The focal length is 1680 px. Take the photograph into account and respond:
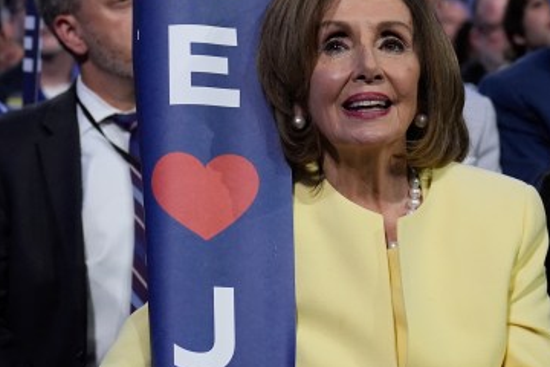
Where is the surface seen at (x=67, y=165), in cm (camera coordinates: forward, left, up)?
(402, 49, 4)

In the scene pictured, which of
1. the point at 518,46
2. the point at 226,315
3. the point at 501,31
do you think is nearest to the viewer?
the point at 226,315

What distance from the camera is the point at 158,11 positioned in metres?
3.20

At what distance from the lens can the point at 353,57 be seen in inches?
130

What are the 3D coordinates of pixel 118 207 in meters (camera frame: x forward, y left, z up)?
(4.07, 0.38, -0.06)

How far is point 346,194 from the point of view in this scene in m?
3.36

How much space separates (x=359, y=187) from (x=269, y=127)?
0.24 meters

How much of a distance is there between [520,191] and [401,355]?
1.42ft

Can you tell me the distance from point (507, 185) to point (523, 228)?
0.10m

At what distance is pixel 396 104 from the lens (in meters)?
3.30

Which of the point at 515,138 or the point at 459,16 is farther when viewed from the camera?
the point at 459,16

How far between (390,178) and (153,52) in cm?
56

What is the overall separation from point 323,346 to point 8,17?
188 inches

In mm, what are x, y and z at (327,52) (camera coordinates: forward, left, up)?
(3317, -104, 257)

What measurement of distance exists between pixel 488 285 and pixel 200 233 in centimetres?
58

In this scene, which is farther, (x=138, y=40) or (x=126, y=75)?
(x=126, y=75)

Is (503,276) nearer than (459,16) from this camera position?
Yes

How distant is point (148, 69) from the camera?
319cm

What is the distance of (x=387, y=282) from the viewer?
10.6 ft

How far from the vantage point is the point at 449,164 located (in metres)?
3.43

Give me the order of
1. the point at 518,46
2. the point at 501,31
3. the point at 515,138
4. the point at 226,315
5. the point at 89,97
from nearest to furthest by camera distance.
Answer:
the point at 226,315, the point at 89,97, the point at 515,138, the point at 518,46, the point at 501,31

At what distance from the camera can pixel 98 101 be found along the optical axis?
421cm

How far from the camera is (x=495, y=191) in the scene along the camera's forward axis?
133 inches
